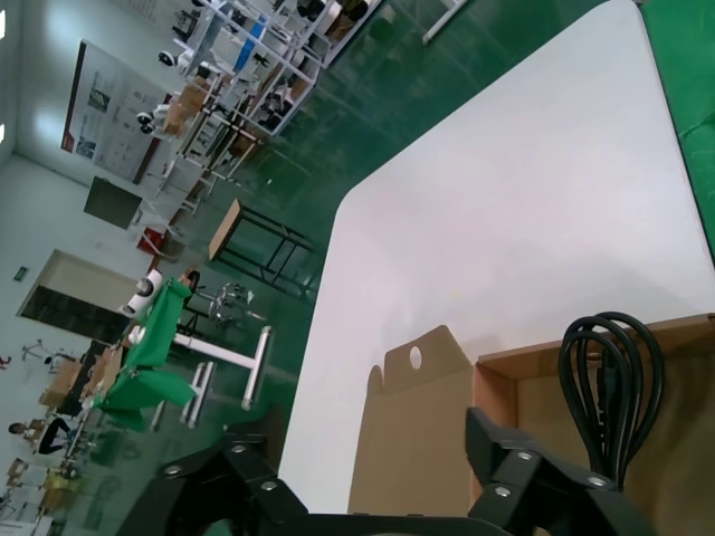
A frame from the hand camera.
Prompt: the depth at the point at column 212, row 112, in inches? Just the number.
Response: 157.3

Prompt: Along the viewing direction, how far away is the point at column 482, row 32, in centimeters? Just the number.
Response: 211.8

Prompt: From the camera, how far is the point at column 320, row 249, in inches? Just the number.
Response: 101.2

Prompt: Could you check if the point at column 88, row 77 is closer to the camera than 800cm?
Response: yes

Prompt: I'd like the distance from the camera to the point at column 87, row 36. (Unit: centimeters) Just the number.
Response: 415.9

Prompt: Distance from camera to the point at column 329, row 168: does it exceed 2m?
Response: yes

